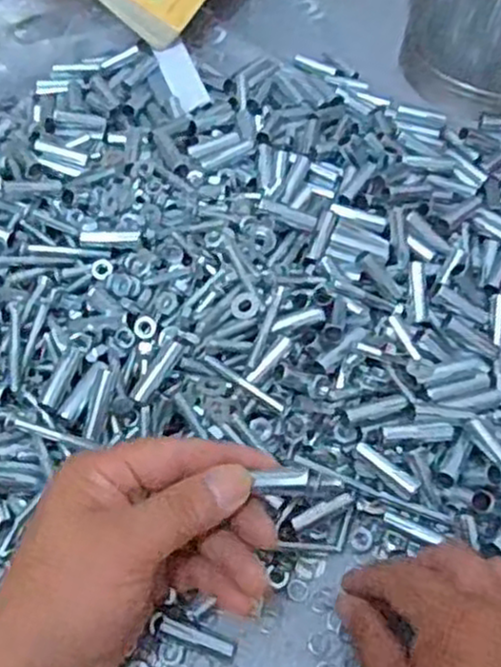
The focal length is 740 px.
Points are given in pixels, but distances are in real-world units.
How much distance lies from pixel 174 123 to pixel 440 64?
0.231 metres

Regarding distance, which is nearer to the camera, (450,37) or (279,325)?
(279,325)

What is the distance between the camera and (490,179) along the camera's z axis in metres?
0.573

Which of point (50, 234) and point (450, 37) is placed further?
point (450, 37)

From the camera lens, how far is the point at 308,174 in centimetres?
52.6

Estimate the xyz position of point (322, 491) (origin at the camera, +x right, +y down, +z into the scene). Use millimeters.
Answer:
(39, 87, 411)

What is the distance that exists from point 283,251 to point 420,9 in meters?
0.270

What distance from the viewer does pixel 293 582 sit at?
394mm

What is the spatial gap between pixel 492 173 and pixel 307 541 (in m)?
0.333

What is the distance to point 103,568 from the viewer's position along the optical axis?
28.1 cm

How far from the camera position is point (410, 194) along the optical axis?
51.6cm

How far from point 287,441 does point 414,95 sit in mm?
358

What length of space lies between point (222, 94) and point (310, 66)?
0.309 ft

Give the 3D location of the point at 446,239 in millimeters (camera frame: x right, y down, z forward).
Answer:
(133, -65, 517)

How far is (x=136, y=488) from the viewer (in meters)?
0.318

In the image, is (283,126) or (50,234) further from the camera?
(283,126)

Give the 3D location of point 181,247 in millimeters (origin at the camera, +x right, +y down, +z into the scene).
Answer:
(-44, -53, 459)

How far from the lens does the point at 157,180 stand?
1.605 feet

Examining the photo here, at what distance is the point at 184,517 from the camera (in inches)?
11.93

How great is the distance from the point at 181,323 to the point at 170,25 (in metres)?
0.309

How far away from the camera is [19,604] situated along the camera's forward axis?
287mm
